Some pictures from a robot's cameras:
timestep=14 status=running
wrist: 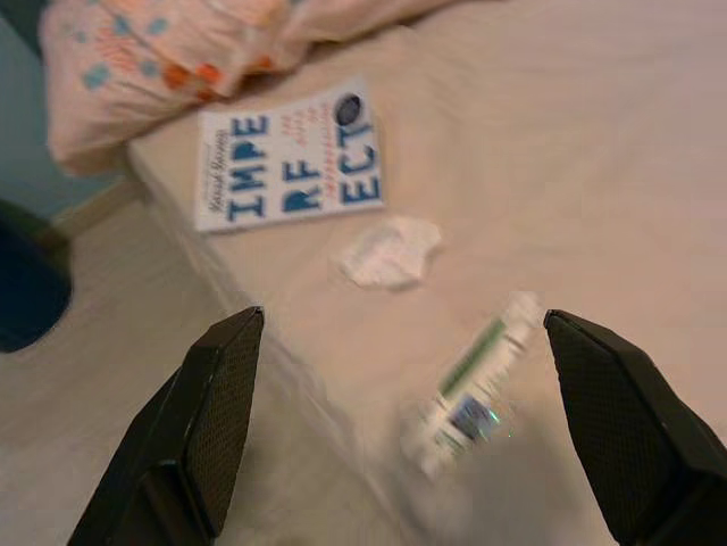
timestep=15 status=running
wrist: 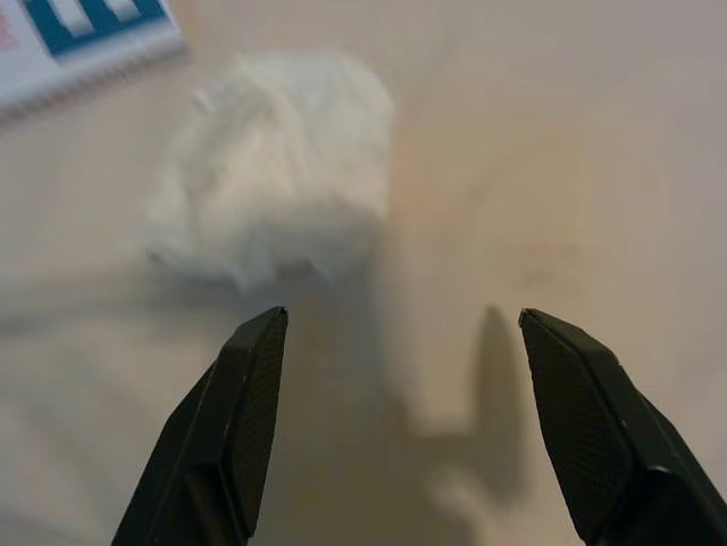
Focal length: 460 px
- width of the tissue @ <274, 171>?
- 0.062 metres
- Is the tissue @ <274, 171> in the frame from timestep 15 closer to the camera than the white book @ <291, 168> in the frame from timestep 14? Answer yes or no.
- yes
